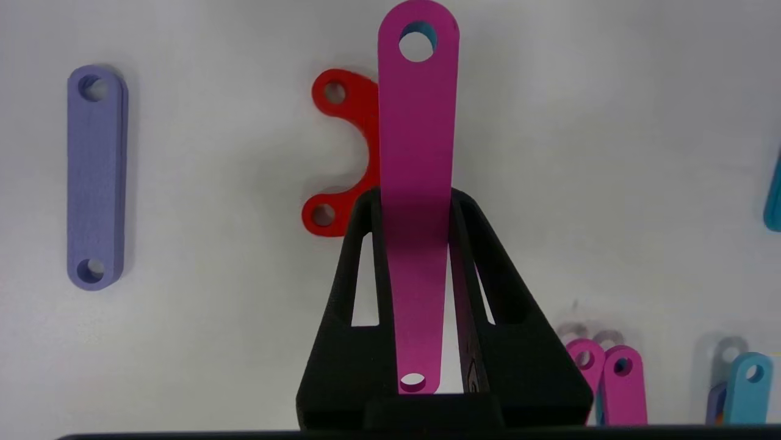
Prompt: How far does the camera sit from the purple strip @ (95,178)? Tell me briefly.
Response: The depth of the purple strip @ (95,178) is 15.5 centimeters.

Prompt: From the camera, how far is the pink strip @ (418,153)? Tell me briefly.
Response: The pink strip @ (418,153) has a depth from the camera of 11.2 centimeters.

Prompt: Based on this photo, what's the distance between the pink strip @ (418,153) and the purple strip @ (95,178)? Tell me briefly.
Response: distance from the pink strip @ (418,153) to the purple strip @ (95,178) is roughly 13.2 centimeters

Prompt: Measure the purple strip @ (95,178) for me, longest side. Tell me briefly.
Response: In the real world, the longest dimension of the purple strip @ (95,178) is about 8.9 centimeters.

